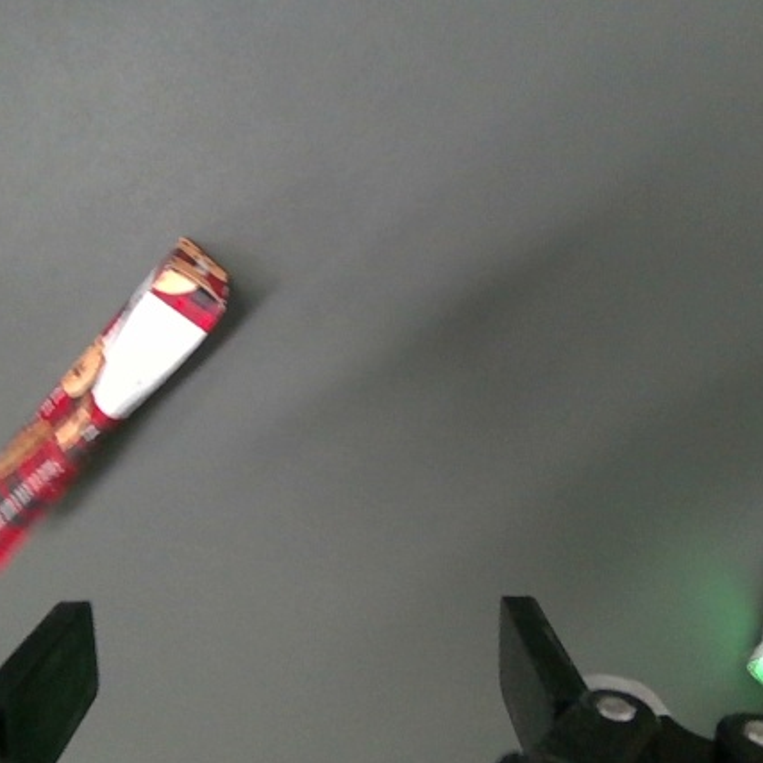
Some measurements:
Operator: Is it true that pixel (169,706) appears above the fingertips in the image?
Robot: no
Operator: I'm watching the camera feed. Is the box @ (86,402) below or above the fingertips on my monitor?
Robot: above
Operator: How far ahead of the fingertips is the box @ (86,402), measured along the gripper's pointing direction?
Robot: ~27.2 centimetres
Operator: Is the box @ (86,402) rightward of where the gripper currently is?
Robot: no
